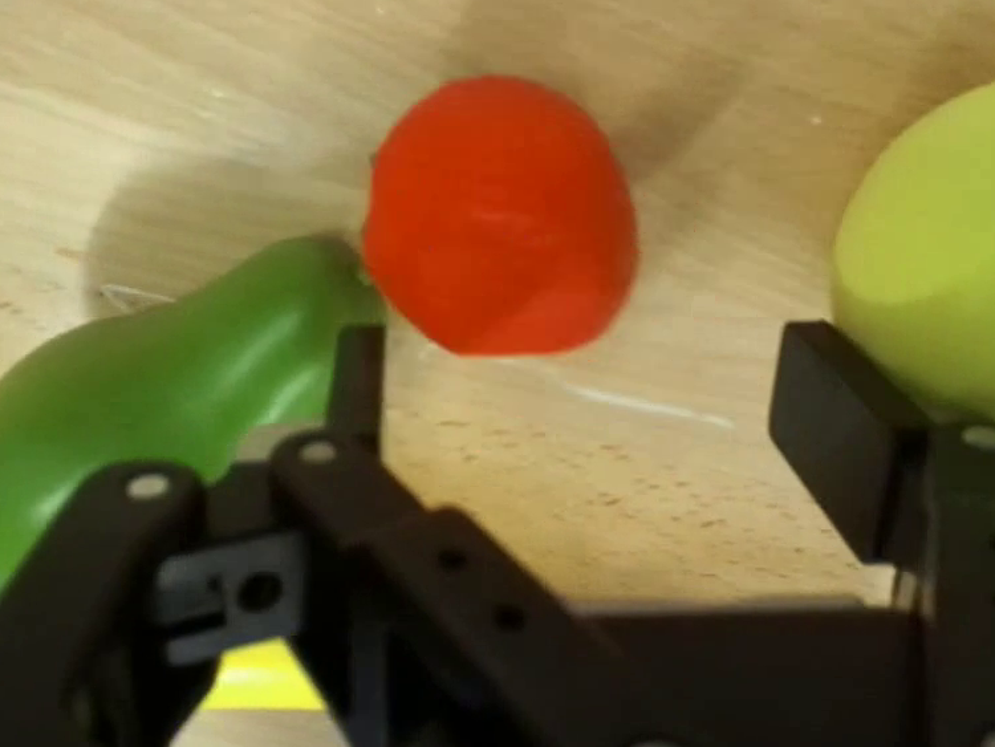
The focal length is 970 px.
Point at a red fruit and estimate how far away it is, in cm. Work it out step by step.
Position in the image: (500, 251)
Edges: (500, 77), (500, 353)
Size in the image = 353 - 77 = 276 px
Physical size ≈ 4.5 cm
Depth = focal length · physical size / size in the image = 970 · 4.5 / 276 = 15.8 cm
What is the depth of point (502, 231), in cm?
14.9
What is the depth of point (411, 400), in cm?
22.3
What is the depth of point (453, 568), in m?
0.090
